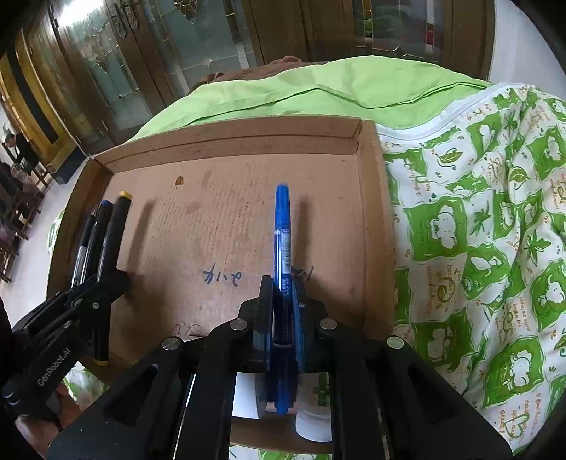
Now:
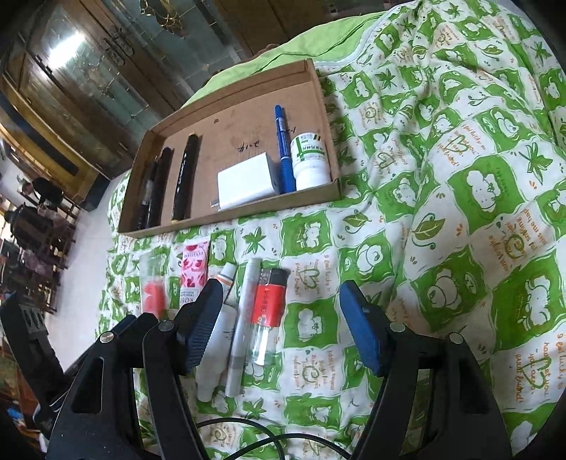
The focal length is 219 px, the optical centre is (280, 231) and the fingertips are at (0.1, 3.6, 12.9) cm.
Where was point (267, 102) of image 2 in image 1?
[269, 172]
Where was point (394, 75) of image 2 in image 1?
[488, 216]
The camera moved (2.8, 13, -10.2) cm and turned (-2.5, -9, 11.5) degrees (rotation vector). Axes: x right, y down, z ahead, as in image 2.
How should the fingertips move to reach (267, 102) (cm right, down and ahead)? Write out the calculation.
Match in image 1: (269, 172)
Lens distortion: too large to triangulate
Depth by eye ≈ 26.4 cm
Right of the camera ≈ -1.8 cm
Down from the camera ≈ -17.8 cm
Offset = (right, down, depth) − fingertips = (-1.8, -17.8, 26.4) − (0.1, 3.6, 12.9) = (-1.9, -21.4, 13.5) cm
Between the fingers? no
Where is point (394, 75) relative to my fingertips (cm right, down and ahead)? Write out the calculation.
Match in image 1: (488, 216)
Lens distortion: too large to triangulate
Depth by eye ≈ 17.6 cm
Right of the camera ≈ 12.9 cm
Down from the camera ≈ -17.7 cm
Offset = (right, down, depth) − fingertips = (12.9, -17.7, 17.6) − (0.1, 3.6, 12.9) = (12.8, -21.3, 4.7) cm
Between the fingers? no
